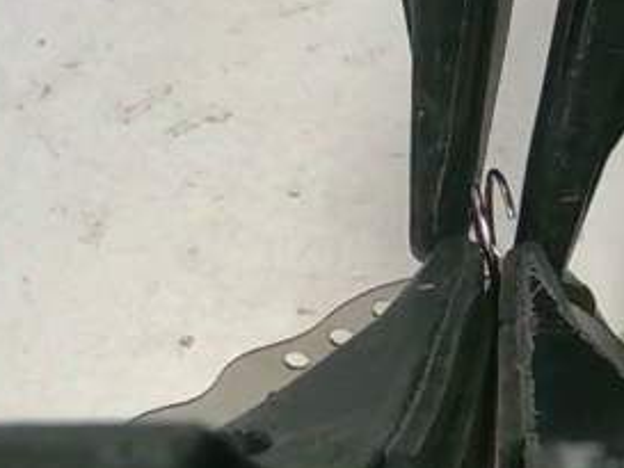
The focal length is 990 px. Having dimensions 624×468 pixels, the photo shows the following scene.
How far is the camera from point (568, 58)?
0.14 m

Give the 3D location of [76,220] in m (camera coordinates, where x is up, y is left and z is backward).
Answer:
(0.007, 0.093, -0.436)

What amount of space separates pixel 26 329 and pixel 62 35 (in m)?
0.19

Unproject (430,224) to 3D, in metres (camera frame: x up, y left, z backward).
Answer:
(0.001, -0.019, -0.154)

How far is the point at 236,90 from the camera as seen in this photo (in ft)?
1.55

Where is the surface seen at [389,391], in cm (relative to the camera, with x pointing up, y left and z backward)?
(-1.4, -0.7, -8.9)

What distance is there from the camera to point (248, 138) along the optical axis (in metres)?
0.45

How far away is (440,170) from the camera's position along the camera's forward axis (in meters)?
0.15

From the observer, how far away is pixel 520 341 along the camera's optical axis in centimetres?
10.0

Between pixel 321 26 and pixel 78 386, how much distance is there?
0.21 metres

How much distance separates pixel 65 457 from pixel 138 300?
36.7 cm

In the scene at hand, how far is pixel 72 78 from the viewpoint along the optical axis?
0.50 m

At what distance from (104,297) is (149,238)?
0.101 ft

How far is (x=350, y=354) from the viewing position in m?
0.10

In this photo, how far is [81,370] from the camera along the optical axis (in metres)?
0.38

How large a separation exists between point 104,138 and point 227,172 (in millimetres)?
66

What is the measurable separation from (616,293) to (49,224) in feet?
0.76

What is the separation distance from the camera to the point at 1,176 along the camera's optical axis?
0.46 meters
